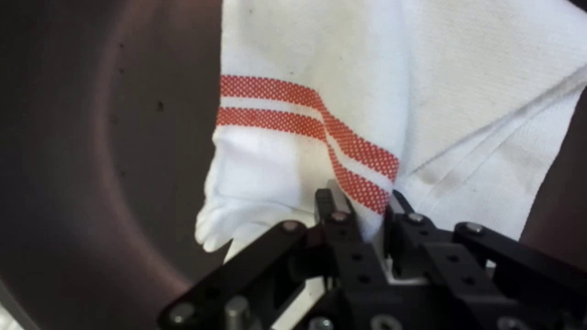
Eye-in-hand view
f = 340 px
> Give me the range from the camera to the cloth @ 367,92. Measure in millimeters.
About 143 millimetres from the camera.
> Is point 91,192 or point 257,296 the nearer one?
The nearer one is point 257,296.
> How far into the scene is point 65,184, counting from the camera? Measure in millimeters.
Close to 176 millimetres.
